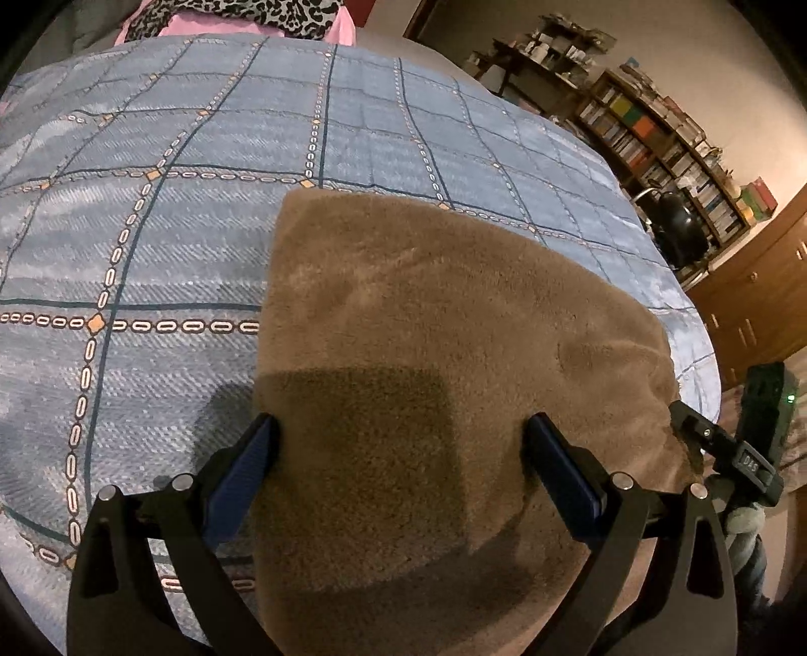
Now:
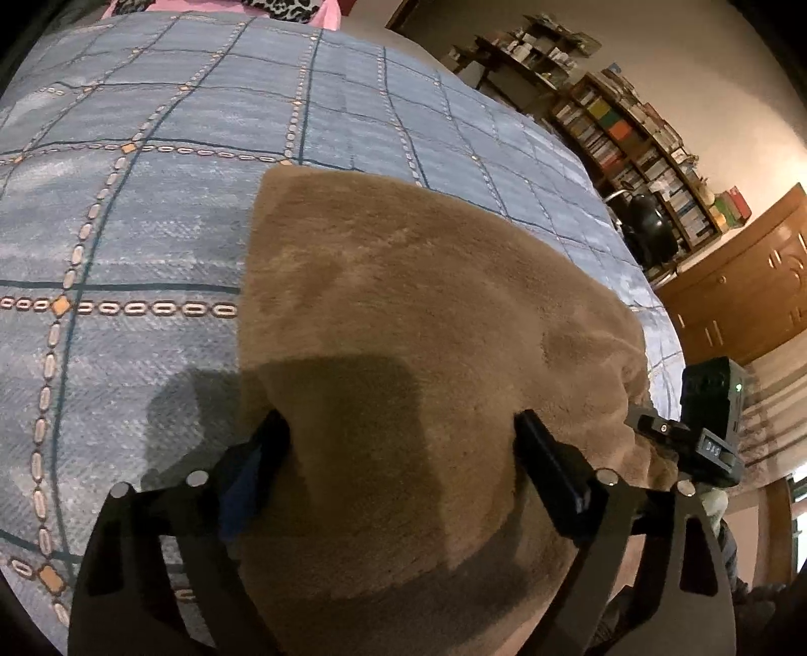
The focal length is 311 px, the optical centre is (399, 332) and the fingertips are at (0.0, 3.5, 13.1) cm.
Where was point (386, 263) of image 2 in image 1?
[394, 282]
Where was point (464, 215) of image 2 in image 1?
[474, 234]
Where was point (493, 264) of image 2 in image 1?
[503, 279]
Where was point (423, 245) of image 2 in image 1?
[430, 264]
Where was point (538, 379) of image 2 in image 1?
[552, 388]
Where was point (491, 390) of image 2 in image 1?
[493, 401]
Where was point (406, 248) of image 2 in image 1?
[414, 267]
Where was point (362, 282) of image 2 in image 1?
[371, 300]
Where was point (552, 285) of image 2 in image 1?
[567, 297]
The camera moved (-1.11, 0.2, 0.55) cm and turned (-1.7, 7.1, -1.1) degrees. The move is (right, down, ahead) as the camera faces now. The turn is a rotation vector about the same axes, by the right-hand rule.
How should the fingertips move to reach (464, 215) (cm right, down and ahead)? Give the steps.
Same point in image 1: (474, 234)
Lens distortion: small
With the camera's turn undone = (474, 234) rotated by (1.7, -7.1, 1.1) degrees = (437, 227)
Parallax in x = 437 - 464 = -27 px
Pixels from centre = 437 - 399 = 38 px
Depth = (focal length × move right - pixels from centre × move ahead) / parallax = (311 × (-1.11) - 38 × 0.55) / (-27) = (-345.21 - 20.9) / (-27) = -366.11 / (-27) = 13.6 cm
Right of the camera ≈ 3.0 cm
Down from the camera ≈ -5.5 cm
From the fingertips = (right, down, depth) - fingertips = (3.0, -5.5, 13.6) - (0.0, 3.5, 13.1) = (3.0, -9.0, 0.5) cm
Is that point where the fingertips would close? no
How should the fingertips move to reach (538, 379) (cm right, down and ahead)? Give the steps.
Same point in image 1: (552, 388)
Lens distortion: too large to triangulate
Depth by eye ≈ 13.6 cm
Right of the camera ≈ 6.6 cm
Down from the camera ≈ 2.3 cm
From the fingertips = (right, down, depth) - fingertips = (6.6, 2.3, 13.6) - (0.0, 3.5, 13.1) = (6.6, -1.2, 0.5) cm
Is that point where the fingertips would close? no
